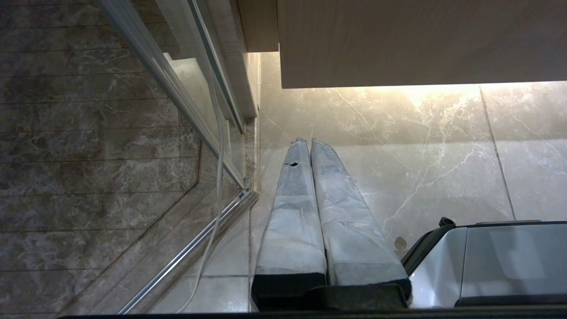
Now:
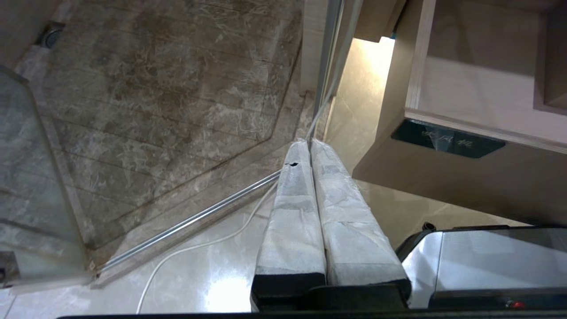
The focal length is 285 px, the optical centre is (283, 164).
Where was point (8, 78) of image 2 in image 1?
out of view
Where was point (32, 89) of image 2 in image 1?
out of view
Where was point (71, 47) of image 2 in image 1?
out of view
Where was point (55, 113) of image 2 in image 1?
out of view
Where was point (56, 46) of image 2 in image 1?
out of view
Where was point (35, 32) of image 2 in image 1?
out of view
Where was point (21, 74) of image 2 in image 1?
out of view
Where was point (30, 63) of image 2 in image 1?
out of view
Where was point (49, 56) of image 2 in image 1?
out of view
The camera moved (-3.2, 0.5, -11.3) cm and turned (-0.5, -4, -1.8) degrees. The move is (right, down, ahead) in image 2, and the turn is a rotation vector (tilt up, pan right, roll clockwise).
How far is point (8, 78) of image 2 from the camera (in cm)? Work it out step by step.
Same point in image 1: out of view, so can't triangulate
Depth by eye ≈ 90.0 cm
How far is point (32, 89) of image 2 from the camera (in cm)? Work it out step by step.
Same point in image 1: out of view, so can't triangulate
Depth by eye ≈ 90.0 cm
